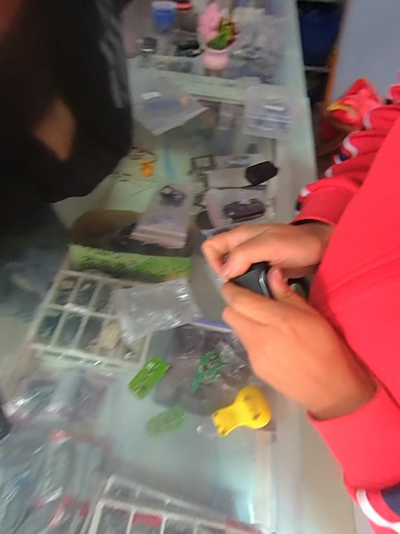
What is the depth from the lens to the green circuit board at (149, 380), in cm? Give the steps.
Opposite edges: (162, 359), (133, 394)
Real span across the view ≈ 4.9 cm
Span in the image = sqrt((162 - 133)^2 + (394 - 359)^2) = 45 px
Focal length ≈ 280 px
Distance from the camera = focal length * real span / span in the image = 280 * 4.9 / 45 = 30.5 cm
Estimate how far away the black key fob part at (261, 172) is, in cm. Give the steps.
Opposite edges: (245, 178), (277, 167)
Real span across the view ≈ 5.8 cm
Span in the image = sqrt((277 - 245)^2 + (178 - 167)^2) = 34 px
Distance from the camera = focal length * real span / span in the image = 280 * 5.8 / 34 = 47.8 cm
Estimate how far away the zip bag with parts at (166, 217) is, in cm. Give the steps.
Opposite edges: (168, 184), (168, 249)
Real span across the view ≈ 9.7 cm
Span in the image = 249 - 184 = 65 px
Distance from the camera = focal length * real span / span in the image = 280 * 9.7 / 65 = 41.8 cm
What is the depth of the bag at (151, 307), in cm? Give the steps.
Opposite edges: (117, 318), (192, 293)
Real span across the view ≈ 9.6 cm
Span in the image = sqrt((192 - 117)^2 + (318 - 293)^2) = 79 px
Distance from the camera = focal length * real span / span in the image = 280 * 9.6 / 79 = 34.0 cm
